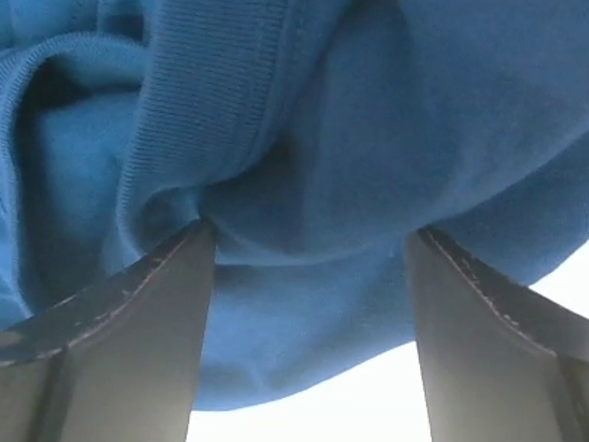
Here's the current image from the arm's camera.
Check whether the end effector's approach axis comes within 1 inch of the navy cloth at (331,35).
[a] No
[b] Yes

[a]

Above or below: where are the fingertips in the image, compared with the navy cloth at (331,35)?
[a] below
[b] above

[a]

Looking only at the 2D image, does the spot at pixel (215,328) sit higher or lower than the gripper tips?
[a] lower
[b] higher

[a]

